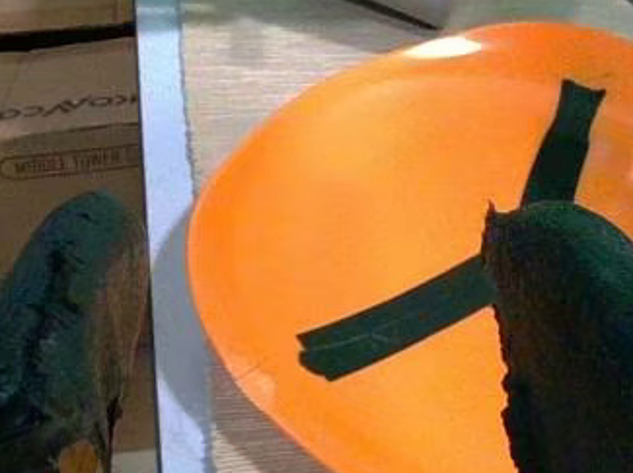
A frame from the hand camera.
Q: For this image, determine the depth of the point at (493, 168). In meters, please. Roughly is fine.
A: About 0.30 m from the camera.
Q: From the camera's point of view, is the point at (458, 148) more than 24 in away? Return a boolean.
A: False
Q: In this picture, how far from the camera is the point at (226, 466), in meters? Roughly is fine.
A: Depth: 0.22 m.
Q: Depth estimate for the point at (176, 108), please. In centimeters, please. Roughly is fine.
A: Somewhere near 32 cm.
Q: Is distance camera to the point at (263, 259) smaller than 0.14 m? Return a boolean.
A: False
